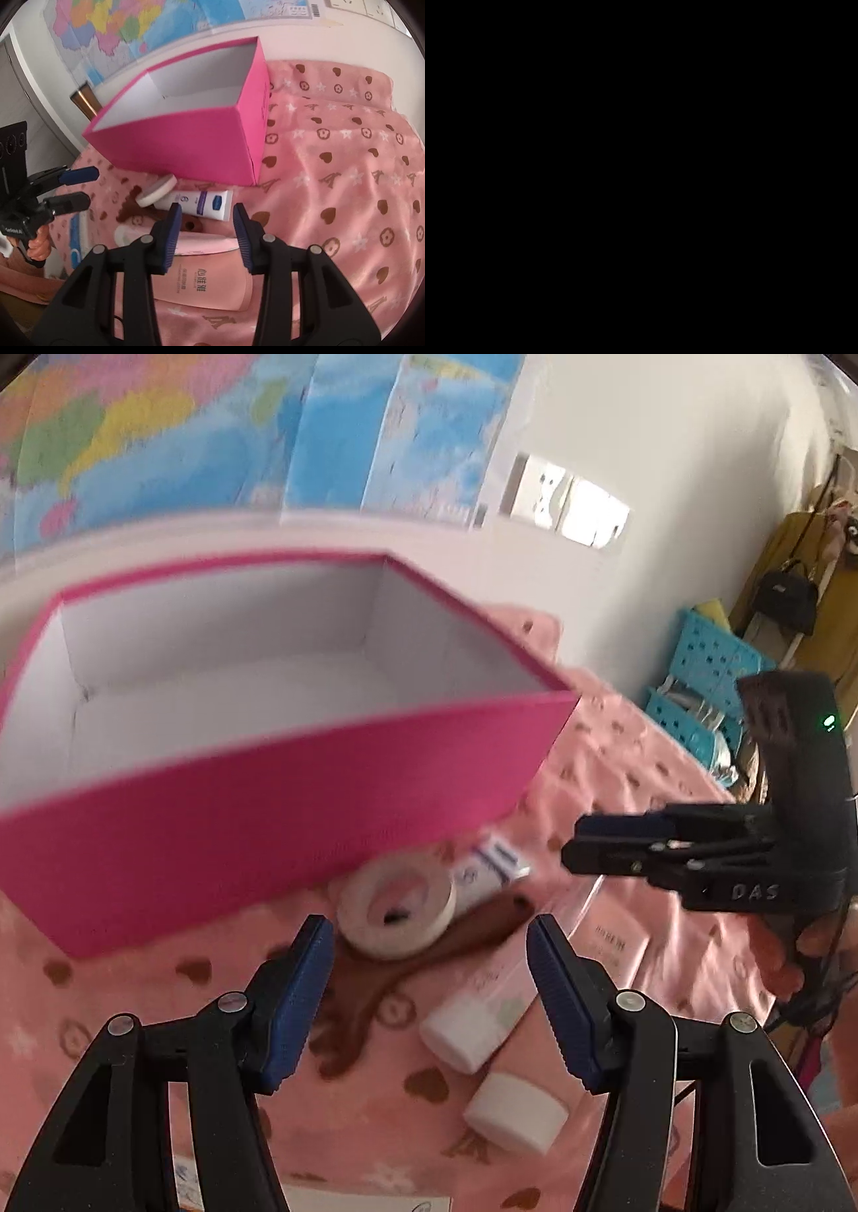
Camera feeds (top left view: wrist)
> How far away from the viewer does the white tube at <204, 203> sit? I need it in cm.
17.2 cm
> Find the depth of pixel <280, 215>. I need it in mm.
141 mm
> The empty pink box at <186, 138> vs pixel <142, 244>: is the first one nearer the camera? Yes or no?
no
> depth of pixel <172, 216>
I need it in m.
0.099 m
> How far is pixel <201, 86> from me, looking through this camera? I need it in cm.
35.1 cm
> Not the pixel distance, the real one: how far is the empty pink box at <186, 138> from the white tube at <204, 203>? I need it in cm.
7.2 cm
